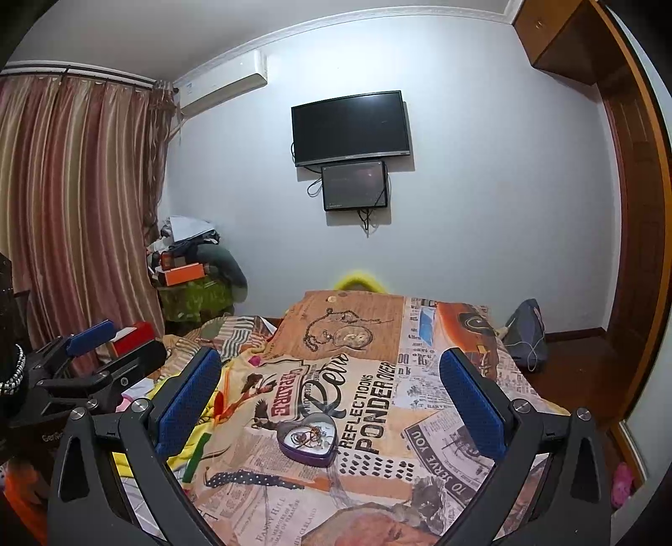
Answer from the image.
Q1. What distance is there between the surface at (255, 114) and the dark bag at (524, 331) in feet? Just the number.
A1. 7.8

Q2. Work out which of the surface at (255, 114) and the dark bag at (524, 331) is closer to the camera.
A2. dark bag at (524, 331)

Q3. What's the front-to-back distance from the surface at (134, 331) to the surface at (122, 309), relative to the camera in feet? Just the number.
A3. 1.4

